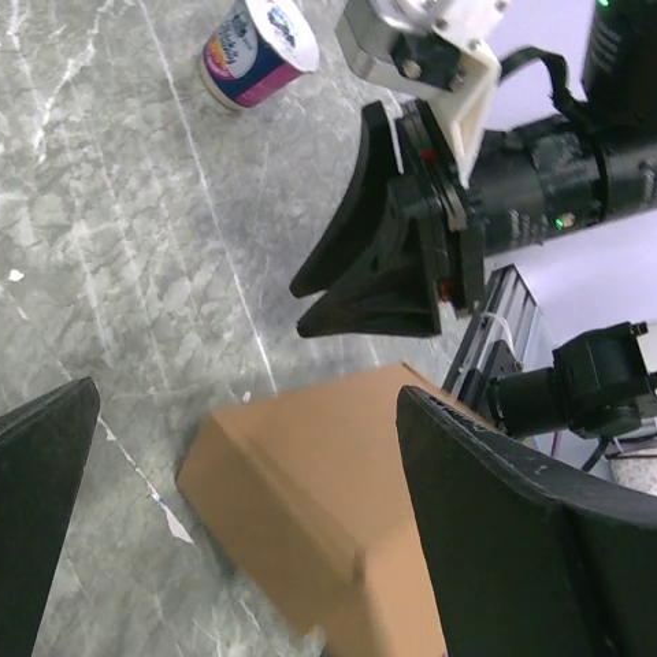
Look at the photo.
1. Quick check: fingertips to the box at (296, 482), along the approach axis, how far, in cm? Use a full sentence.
The approach-axis offset between the TCP and the box at (296, 482) is 1.2 cm.
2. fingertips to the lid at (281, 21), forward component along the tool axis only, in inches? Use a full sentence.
The gripper's remaining advance to be level with the lid at (281, 21) is 12.6 in.
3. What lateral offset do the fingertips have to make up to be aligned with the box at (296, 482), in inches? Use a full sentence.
The side offset from the fingertips to the box at (296, 482) works out to 0.7 in right.
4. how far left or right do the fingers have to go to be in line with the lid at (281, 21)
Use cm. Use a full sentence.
Taken left-right from the claw, the lid at (281, 21) is located 1.3 cm right.
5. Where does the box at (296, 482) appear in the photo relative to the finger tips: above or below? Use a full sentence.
In the photo, the box at (296, 482) is below the finger tips.
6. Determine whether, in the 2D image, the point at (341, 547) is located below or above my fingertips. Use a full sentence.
The point at (341, 547) appears below the fingertips in the 2D image.
